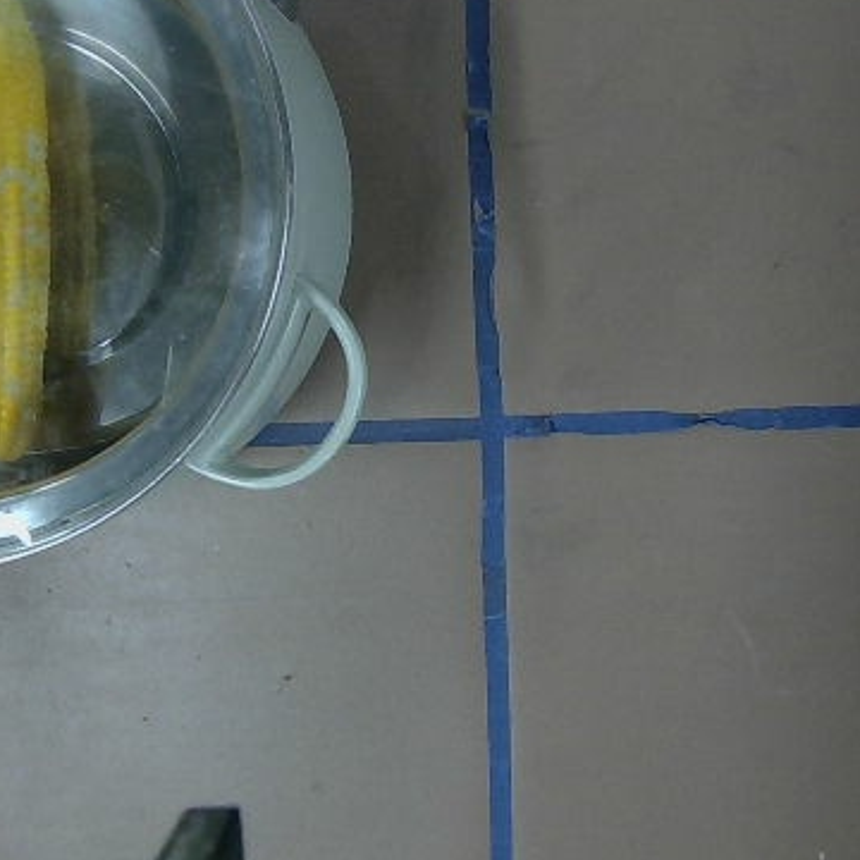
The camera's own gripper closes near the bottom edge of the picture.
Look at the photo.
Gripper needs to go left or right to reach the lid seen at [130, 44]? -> Left.
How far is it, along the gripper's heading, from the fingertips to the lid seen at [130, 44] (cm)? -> Approximately 28.3 centimetres.
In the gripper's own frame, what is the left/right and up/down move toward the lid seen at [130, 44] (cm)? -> 15.1 centimetres left / 17.2 centimetres up.
